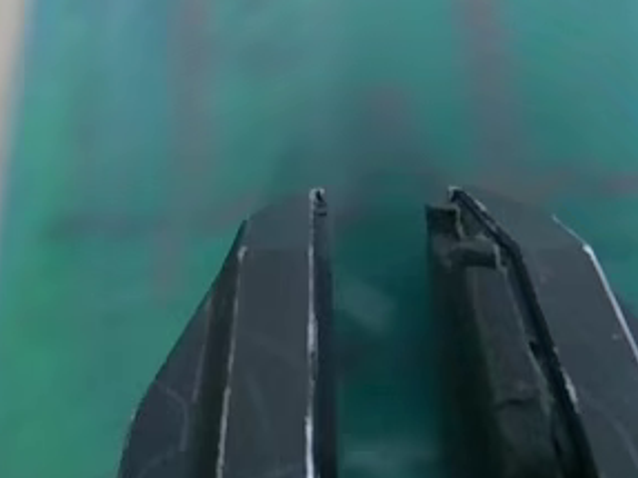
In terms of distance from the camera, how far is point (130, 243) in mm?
110

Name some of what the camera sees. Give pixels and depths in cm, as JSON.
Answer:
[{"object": "book", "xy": [532, 45], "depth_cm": 11.0}]

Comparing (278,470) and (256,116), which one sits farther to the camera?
(256,116)

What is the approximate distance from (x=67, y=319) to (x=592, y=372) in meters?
0.065

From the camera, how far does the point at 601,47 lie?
10.8cm

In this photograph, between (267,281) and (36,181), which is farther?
(36,181)

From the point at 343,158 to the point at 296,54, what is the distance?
0.053ft

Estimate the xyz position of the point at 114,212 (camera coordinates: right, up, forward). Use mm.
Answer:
(-26, 4, 111)

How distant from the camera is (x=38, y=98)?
11.7 cm

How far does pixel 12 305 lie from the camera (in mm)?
109

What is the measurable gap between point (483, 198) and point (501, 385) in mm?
24

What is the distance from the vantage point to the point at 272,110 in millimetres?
113

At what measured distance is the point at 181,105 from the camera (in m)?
0.114

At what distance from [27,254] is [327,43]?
0.047 meters

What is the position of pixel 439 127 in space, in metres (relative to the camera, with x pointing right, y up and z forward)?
(0.015, 0.014, 0.109)

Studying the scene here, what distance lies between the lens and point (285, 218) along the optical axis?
83 millimetres

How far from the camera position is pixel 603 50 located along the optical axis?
10.8 centimetres

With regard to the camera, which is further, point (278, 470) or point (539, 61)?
point (539, 61)
